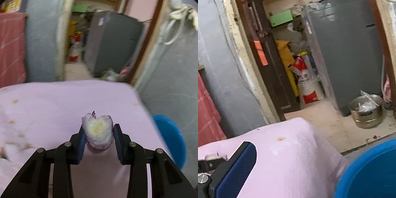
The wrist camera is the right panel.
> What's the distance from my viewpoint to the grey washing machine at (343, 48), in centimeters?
About 106.6 centimeters.
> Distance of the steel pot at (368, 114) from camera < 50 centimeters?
No
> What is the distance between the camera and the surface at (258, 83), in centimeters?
It's about 79.6 centimeters away.
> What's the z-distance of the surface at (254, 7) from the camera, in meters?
It's about 1.371 meters away.
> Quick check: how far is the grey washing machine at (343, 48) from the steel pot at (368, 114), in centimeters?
Just about 46.7 centimeters.
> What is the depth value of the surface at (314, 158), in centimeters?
27.6 centimeters, roughly.
